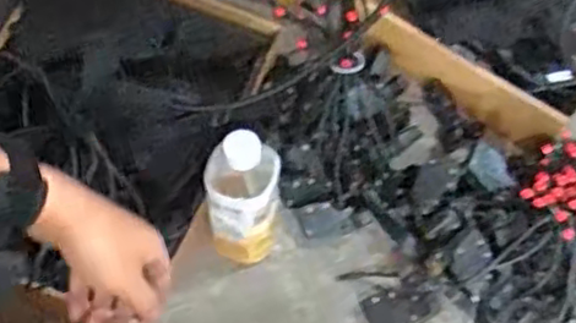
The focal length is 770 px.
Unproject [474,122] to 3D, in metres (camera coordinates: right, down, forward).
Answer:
(0.211, -0.044, 0.864)

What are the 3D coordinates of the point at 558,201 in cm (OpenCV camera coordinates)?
(23.7, 3.5, 66.7)

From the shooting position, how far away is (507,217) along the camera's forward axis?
787 mm

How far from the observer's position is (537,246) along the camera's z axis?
764 mm

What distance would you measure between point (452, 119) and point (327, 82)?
0.15m

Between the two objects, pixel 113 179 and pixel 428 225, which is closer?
pixel 113 179

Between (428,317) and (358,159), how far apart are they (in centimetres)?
18.3

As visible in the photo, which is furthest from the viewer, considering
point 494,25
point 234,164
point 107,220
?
point 494,25

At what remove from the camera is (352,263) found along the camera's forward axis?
2.696 ft

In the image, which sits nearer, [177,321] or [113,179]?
[113,179]

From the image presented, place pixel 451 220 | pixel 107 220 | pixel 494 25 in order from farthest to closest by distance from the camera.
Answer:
pixel 494 25 > pixel 451 220 > pixel 107 220

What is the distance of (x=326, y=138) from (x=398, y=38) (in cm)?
14.0

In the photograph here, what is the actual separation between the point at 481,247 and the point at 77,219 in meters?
0.41

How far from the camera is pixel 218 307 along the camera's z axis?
79.6cm

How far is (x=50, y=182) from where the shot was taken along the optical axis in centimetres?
48.5

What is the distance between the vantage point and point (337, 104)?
2.779 ft

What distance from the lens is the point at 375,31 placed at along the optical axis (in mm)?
870

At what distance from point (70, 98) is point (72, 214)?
0.575ft

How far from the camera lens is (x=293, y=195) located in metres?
0.81

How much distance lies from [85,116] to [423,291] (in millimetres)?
378

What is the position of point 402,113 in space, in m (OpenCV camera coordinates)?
(0.128, -0.054, 0.855)

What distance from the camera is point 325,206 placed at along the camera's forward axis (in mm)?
820

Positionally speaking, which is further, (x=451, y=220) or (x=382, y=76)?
(x=382, y=76)
